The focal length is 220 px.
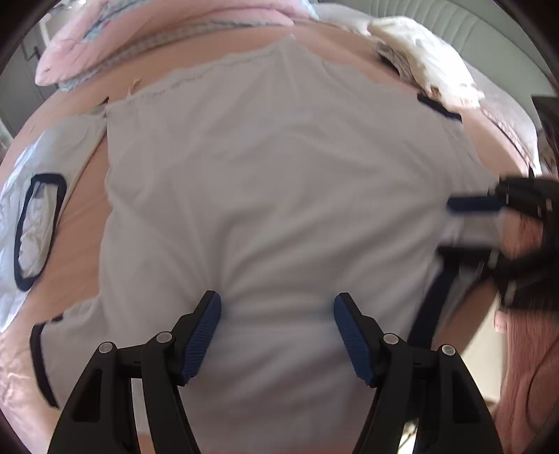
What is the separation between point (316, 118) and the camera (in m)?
0.175

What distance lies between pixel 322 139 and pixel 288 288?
0.403 ft

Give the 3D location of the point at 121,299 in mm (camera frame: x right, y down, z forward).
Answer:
(-101, 40, 110)

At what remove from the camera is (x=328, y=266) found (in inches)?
4.75

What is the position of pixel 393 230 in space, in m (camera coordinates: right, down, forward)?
(0.079, -0.006, 0.131)

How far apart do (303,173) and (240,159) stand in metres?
0.048

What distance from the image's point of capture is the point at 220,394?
0.301 feet

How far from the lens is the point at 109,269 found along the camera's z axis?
11.8cm

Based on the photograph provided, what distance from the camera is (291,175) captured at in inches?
5.74

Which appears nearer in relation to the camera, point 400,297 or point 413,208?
point 400,297

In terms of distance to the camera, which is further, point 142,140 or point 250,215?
point 142,140

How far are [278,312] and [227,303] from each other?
0.028m

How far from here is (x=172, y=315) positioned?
0.108 meters

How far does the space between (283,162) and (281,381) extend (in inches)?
5.57

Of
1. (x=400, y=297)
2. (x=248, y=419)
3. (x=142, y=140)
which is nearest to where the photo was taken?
(x=248, y=419)

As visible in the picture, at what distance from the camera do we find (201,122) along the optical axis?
174mm

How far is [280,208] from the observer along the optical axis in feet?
0.443
